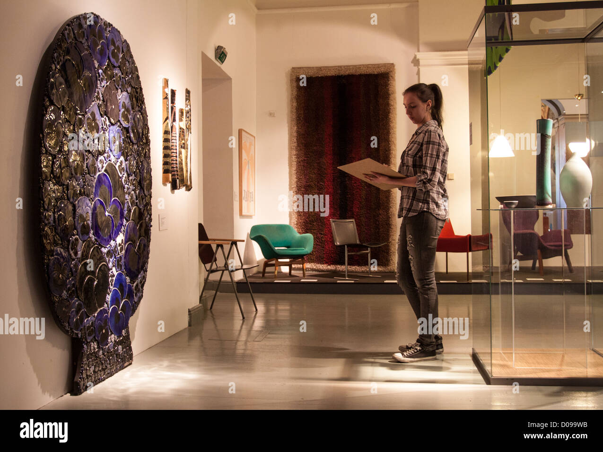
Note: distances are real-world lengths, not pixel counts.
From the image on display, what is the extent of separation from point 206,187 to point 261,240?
39.3 inches

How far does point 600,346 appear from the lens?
2888 millimetres

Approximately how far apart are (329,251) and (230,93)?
9.31 ft

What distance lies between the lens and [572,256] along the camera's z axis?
2.96 metres

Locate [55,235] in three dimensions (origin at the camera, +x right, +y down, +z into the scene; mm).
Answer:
(-1112, 42, 2387)

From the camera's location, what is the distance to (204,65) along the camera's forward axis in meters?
6.11

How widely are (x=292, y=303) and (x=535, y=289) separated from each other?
311 cm

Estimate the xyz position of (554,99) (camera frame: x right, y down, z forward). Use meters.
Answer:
(1.39, -0.70, 2.90)

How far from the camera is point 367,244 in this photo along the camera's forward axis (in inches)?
285

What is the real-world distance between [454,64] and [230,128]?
11.5ft

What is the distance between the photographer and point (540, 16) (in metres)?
2.90

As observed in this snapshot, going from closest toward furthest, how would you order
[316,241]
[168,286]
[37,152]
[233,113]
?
1. [37,152]
2. [168,286]
3. [233,113]
4. [316,241]

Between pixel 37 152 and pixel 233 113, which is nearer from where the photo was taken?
pixel 37 152

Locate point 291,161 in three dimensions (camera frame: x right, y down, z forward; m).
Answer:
(-0.16, -1.01, 8.29)

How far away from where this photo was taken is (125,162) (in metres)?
3.10

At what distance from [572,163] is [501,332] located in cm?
100

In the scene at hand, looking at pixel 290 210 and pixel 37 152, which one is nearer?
pixel 37 152

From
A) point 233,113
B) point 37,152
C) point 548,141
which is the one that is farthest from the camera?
point 233,113

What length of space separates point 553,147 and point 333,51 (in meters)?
5.88

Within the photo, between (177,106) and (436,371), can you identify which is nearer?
(436,371)

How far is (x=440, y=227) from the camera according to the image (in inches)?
122

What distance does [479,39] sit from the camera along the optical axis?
3010 mm

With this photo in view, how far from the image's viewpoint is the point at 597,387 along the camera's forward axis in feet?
8.75
